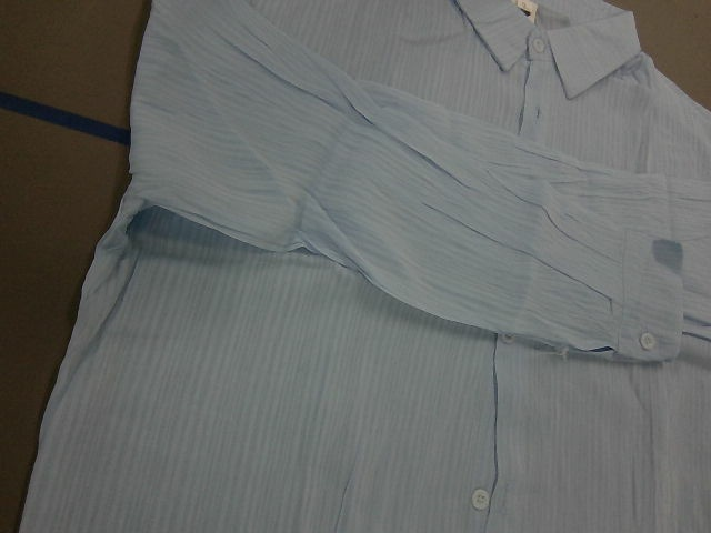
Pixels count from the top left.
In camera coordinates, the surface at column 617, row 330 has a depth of 39.5 cm.
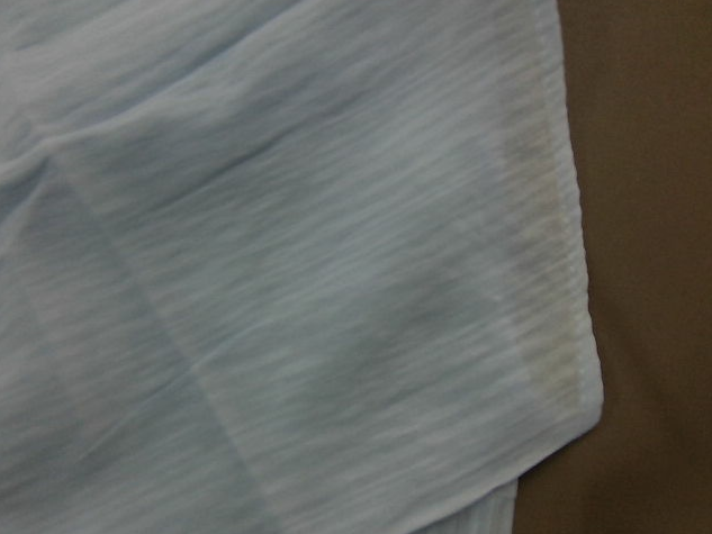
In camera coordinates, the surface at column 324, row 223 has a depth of 15.6 cm.
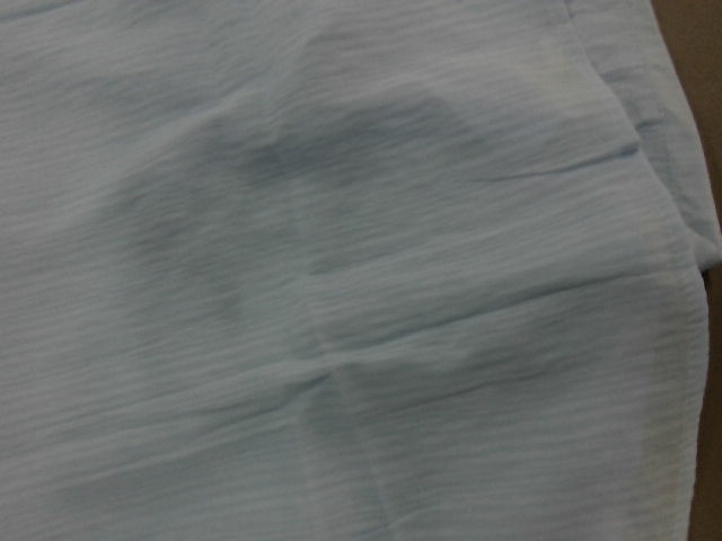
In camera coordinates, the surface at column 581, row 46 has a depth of 23.7 cm.
